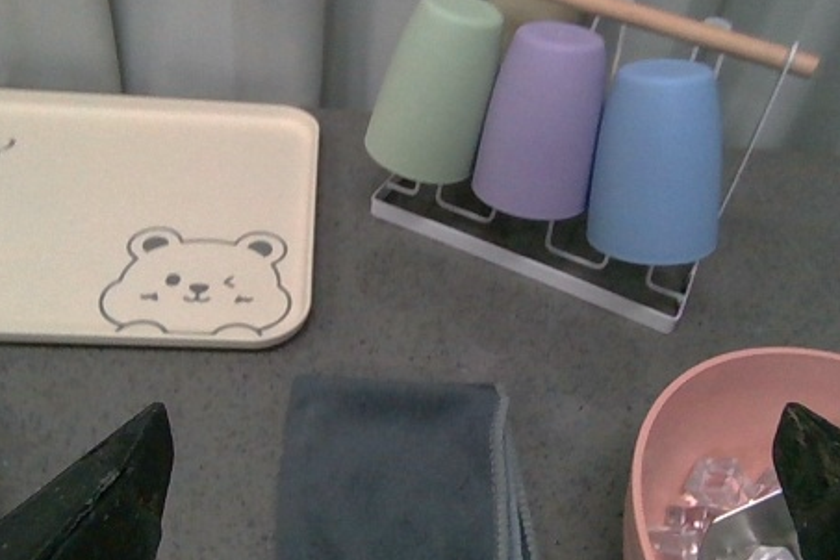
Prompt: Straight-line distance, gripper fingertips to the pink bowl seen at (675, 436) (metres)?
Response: Approximately 0.273 m.

